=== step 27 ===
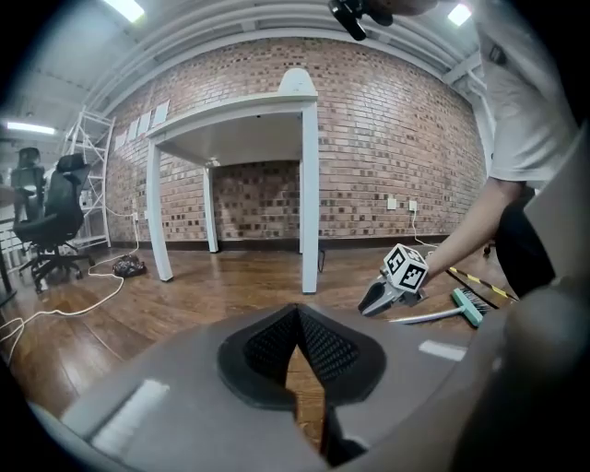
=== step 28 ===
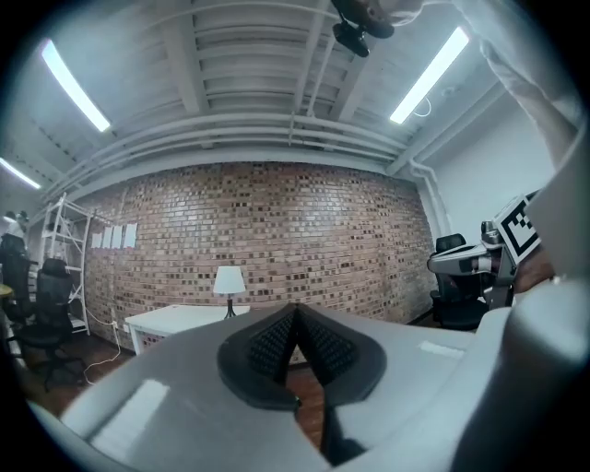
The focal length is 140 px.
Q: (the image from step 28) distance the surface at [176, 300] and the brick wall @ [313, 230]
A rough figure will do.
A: Roughly 1603 millimeters.
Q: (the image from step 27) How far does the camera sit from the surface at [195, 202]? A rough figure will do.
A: I'd say 1030 millimeters.
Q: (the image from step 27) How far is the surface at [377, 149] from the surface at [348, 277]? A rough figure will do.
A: Approximately 1076 millimeters.
